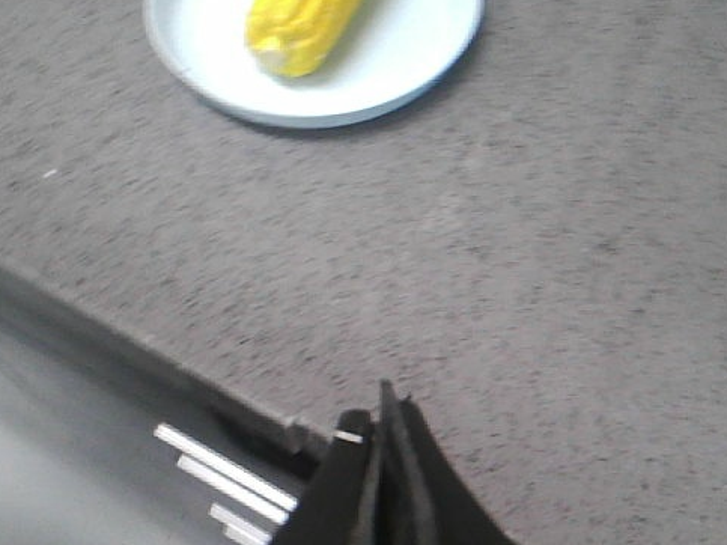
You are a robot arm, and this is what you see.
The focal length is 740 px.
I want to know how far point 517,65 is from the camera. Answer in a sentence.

Along the camera's viewing axis, point 517,65 is 0.418 metres out.

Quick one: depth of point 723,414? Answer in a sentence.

The z-distance from the camera to point 723,414 is 0.313 metres.

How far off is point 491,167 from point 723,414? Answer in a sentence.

distance from point 723,414 to point 491,167 is roughly 0.157 metres

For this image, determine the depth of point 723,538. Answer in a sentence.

Point 723,538 has a depth from the camera of 0.288 metres.

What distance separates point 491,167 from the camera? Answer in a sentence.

The distance from the camera to point 491,167 is 0.381 metres.

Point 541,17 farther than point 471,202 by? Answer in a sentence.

The offset in depth of point 541,17 relative to point 471,202 is 0.068 metres.

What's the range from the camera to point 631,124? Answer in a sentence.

The distance between the camera and point 631,124 comes out to 0.396 metres.

